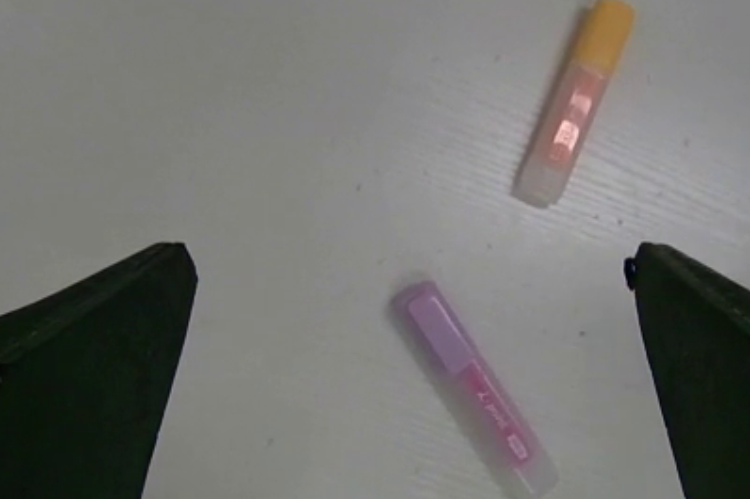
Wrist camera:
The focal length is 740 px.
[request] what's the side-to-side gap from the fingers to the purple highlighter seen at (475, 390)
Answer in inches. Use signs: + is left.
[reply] -0.9
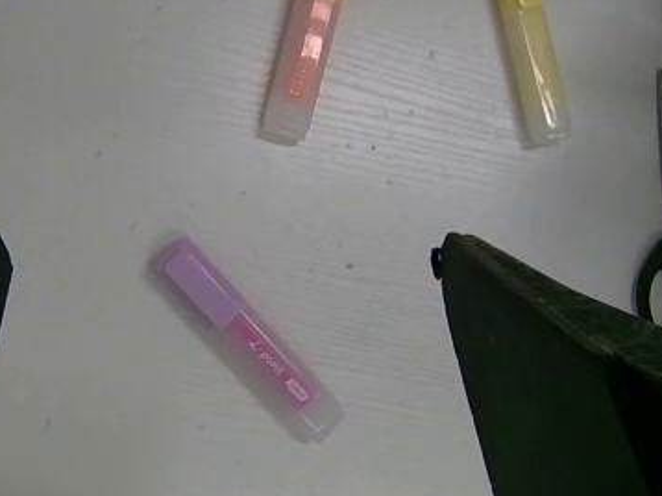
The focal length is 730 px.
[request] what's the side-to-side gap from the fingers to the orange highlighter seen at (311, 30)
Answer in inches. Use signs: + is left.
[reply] -1.5
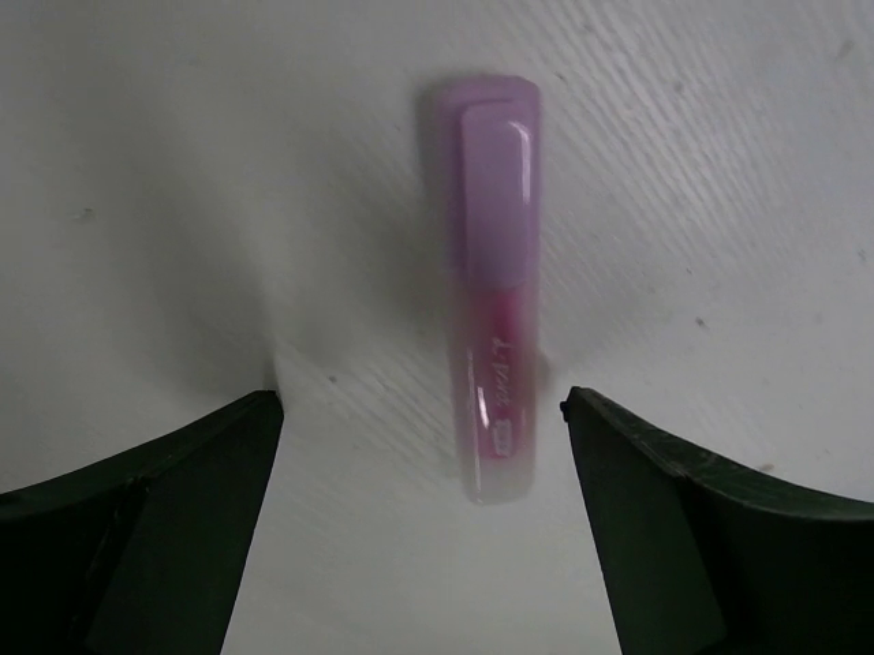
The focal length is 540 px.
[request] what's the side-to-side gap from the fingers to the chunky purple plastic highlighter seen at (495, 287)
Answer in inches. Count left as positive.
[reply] -0.8
